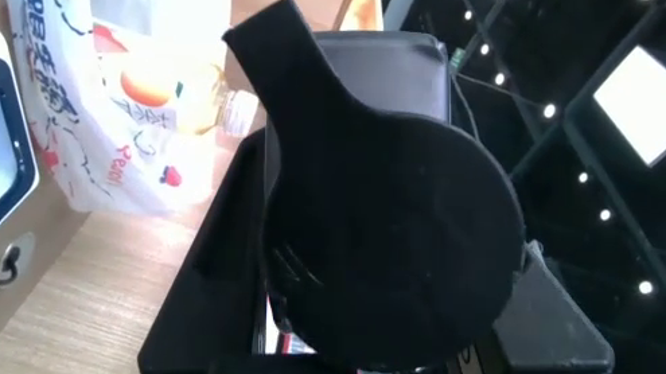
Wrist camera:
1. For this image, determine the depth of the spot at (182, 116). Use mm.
Maybe 343 mm.
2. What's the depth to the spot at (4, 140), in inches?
Looks like 8.7 in.
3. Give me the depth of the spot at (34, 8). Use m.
I'd estimate 0.252 m.
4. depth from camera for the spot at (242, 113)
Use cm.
Somewhere near 36.0 cm.
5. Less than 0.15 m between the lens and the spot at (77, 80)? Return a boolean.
False
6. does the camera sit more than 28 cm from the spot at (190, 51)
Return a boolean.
True
